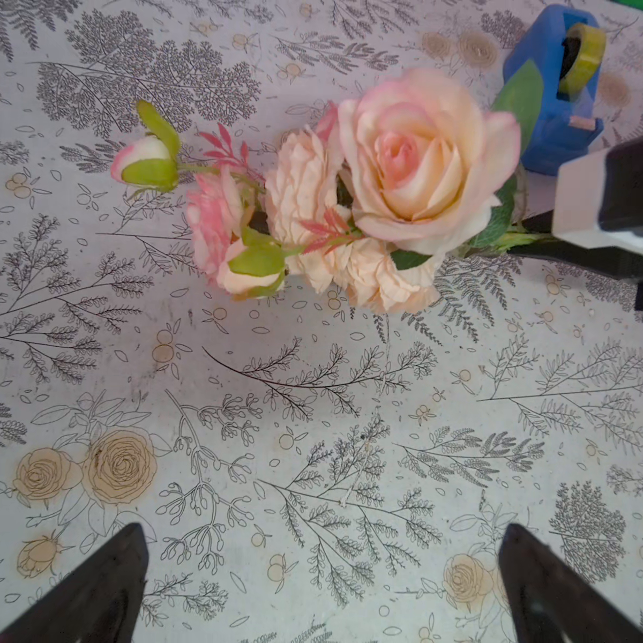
Input: For the tool to point directly at the tape, does it move up or down in the camera picture?
Output: That's a move up.
Input: lateral offset of the grey fern-printed table covering from the end effector's fingertips.
Output: For the grey fern-printed table covering: 0.15 m left.
Input: sideways and vertical correction to aim the gripper at the bouquet?
Output: Roughly 0.02 m right and 0.07 m up.
Input: Could you tell me how far to the left or right the tape is from the fingers?
Output: Roughly 0.20 m right.
Input: How far forward along the approach axis does the grey fern-printed table covering sit relative to the gripper's fingertips?
Output: Looks like 0.11 m.
Input: The bouquet: still ahead of the fingertips after they advance 0.18 m in the direction they face? Answer yes or no.
Output: No.
Input: How far should the end effector advance along its axis to be level with the tape?
Output: That'd be 0.27 m.
